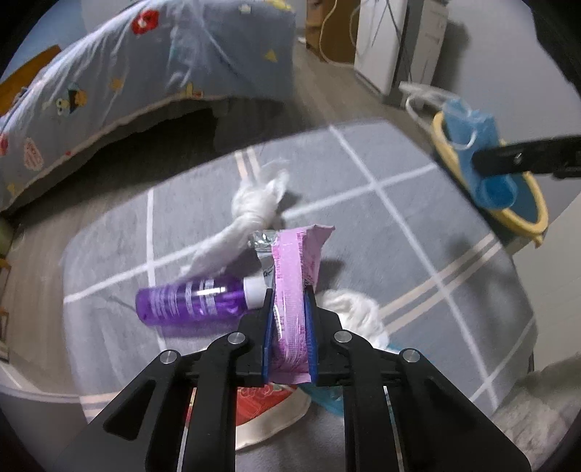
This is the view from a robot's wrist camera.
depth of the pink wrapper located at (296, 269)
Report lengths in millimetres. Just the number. 117
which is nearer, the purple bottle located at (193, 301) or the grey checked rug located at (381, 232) purple bottle
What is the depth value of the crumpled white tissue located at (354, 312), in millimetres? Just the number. 139
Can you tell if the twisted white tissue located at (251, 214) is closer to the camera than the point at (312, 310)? no
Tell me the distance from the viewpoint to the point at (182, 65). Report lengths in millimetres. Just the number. 335
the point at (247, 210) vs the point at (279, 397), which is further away point at (247, 210)
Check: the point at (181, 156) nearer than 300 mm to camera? no
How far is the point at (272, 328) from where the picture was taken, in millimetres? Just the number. 91
